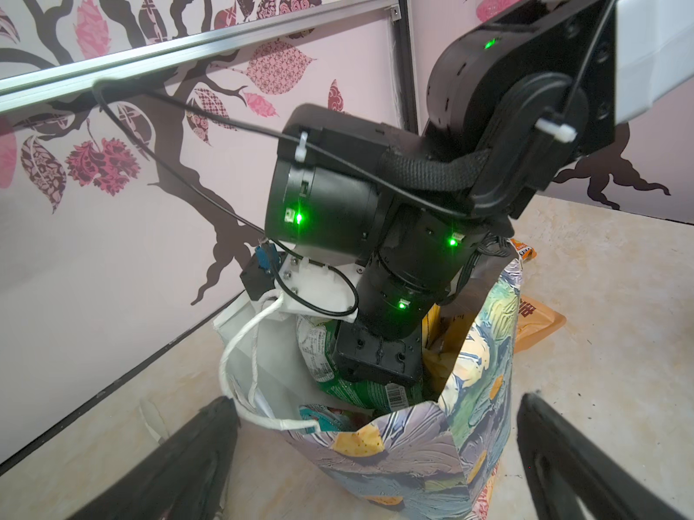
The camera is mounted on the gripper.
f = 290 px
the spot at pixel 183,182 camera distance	22.1 inches
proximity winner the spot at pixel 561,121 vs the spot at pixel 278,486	the spot at pixel 561,121
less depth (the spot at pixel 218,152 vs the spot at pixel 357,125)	the spot at pixel 357,125
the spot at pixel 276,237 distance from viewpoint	6.2 inches
